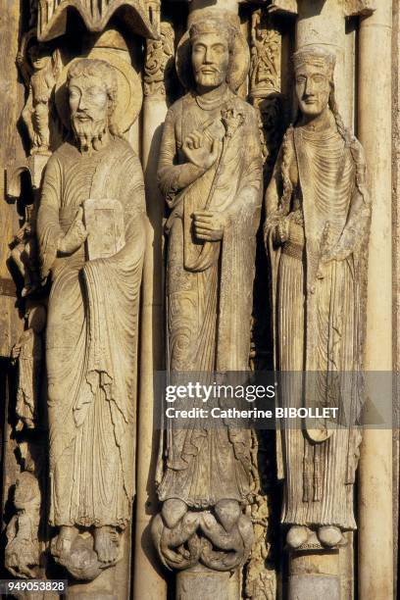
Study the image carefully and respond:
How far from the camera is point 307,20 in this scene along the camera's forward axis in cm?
1323

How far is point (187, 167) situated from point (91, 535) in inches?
80.6

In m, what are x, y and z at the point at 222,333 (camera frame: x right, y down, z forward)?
(0.12, 0.18, 12.84)

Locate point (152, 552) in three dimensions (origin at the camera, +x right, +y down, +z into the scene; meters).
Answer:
(-0.26, 1.36, 12.93)

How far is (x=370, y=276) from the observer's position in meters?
13.1

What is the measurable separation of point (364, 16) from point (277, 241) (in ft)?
4.69

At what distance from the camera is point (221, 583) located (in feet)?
41.9

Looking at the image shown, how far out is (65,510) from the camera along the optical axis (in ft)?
41.8

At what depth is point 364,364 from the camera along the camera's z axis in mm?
13016

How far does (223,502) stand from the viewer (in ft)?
41.7

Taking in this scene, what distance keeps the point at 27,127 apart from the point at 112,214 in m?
0.85

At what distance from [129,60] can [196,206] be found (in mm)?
1037

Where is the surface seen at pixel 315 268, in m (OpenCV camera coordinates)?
(0.61, -0.17, 12.75)

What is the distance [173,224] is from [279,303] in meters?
0.75

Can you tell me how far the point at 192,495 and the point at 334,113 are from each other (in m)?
2.20

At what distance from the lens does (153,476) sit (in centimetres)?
1302

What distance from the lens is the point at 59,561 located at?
12.8 metres

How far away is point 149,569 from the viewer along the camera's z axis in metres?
12.9
